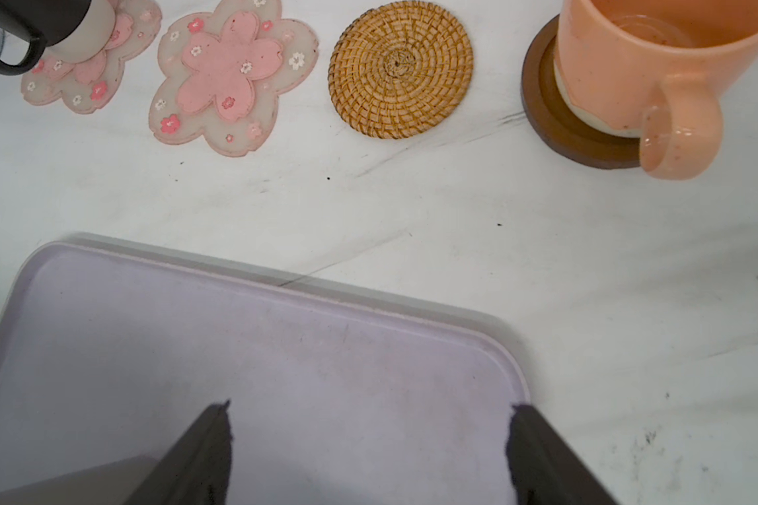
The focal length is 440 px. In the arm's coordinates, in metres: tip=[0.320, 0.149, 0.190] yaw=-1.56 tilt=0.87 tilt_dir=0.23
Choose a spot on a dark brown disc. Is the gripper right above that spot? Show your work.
Dark brown disc: pixel (572, 143)
Spot straight below the gripper: (446, 402)
Gap right in the picture ≈ 0.085 m
Gap up in the picture ≈ 0.135 m
Picture right, in the arm's axes = (cos(yaw), sin(yaw)) = (cos(-1.56), sin(-1.56)) = (0.011, -1.000)
Picture up, in the arm's axes = (-sin(yaw), cos(yaw)) = (1.000, 0.011)
Move = gap right × picture right + gap up × picture up = 0.085 × (0.011, -1.000) + 0.135 × (1.000, 0.011) = (0.136, -0.084) m
New position = tip + move = (0.320, 0.149) + (0.136, -0.084) = (0.456, 0.065) m
Length of the move = √(0.136² + (-0.084)²) = 0.160 m
Lined up (within 0.02 m)? 0.160 ≥ 0.02, so no
